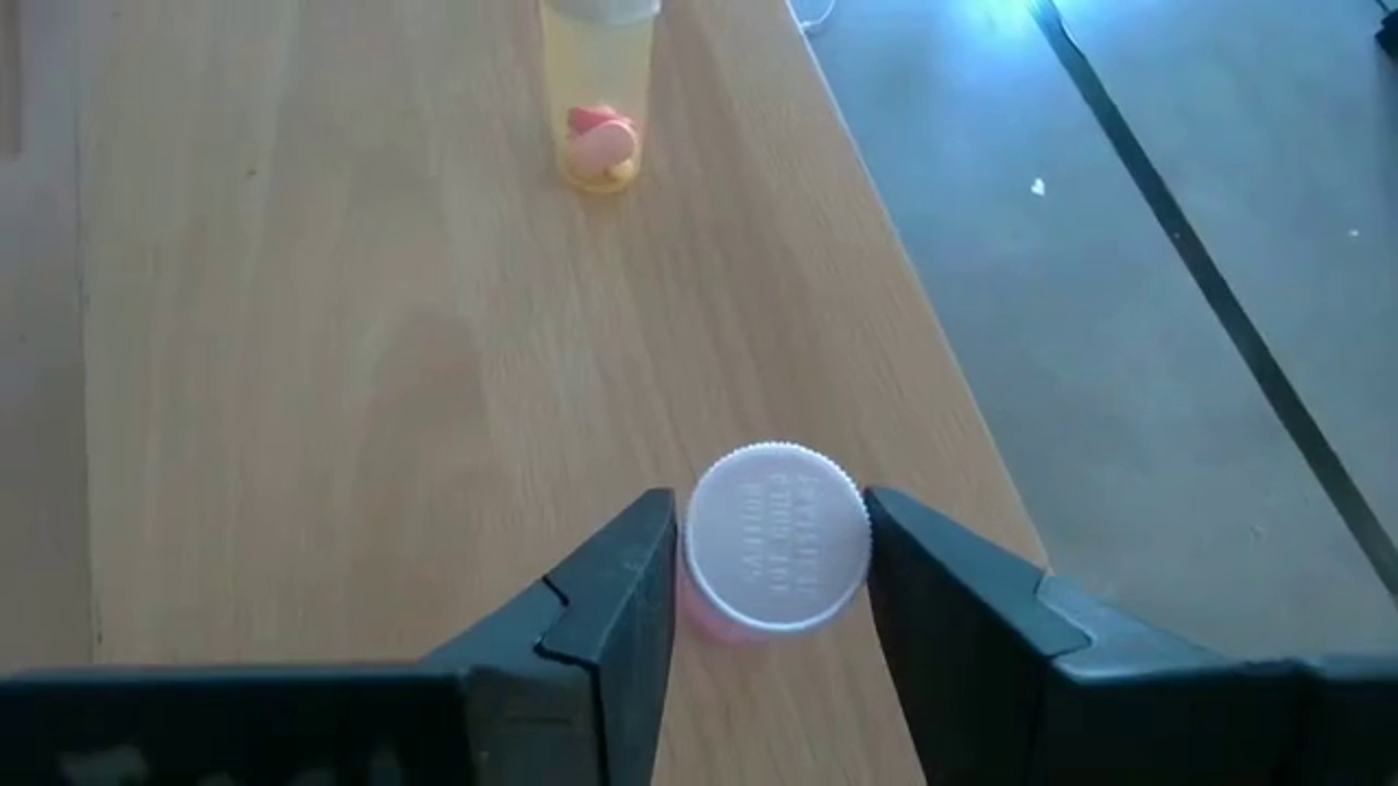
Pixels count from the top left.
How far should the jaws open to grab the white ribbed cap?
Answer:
2.6 centimeters.
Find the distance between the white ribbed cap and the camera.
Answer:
9.4 centimeters.
